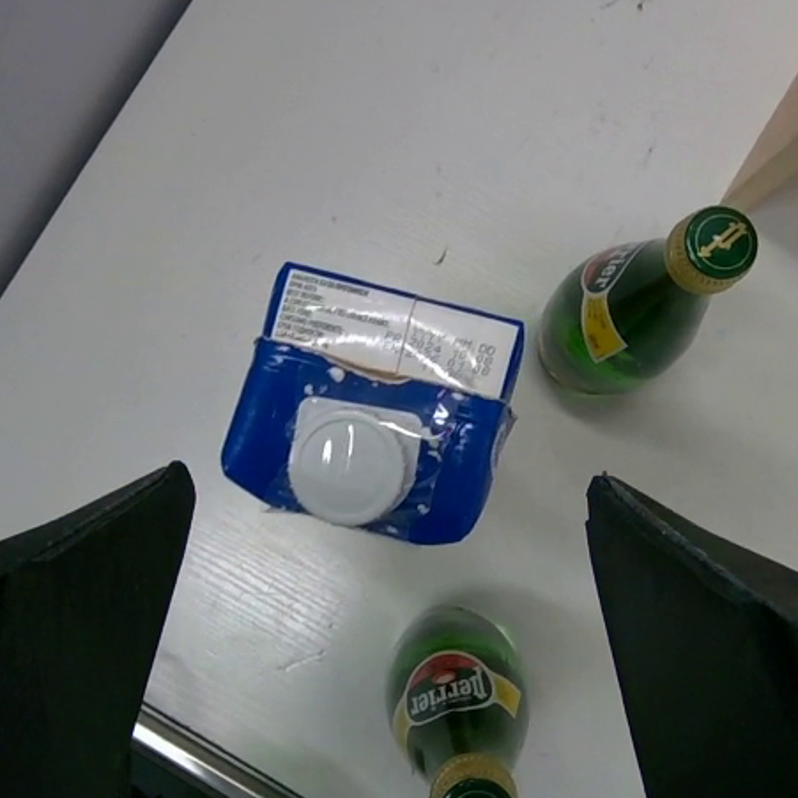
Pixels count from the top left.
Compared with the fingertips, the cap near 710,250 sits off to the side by 10.2 cm to the right.
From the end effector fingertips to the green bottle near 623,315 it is 17.2 cm.
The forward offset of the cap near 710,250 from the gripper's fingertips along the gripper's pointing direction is 10.3 cm.
